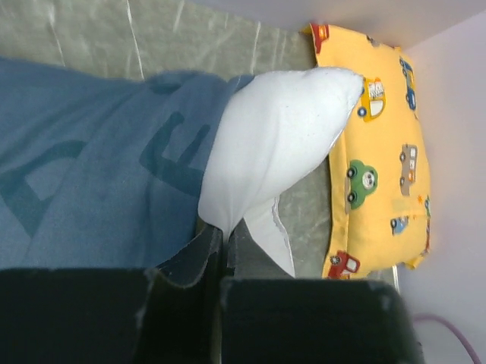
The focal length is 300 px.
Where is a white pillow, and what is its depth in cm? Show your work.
Position in the image: (273, 144)
Edge pixels: (235, 93), (305, 175)
Size in pixels = sqrt((305 - 235)^2 + (175 - 93)^2) = 108 px
True size: about 6.1 cm
Depth = focal length * true size / size in pixels = 300 * 6.1 / 108 = 16.9 cm
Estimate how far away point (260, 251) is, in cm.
9.6
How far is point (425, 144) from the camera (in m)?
0.68
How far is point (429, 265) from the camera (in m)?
0.68
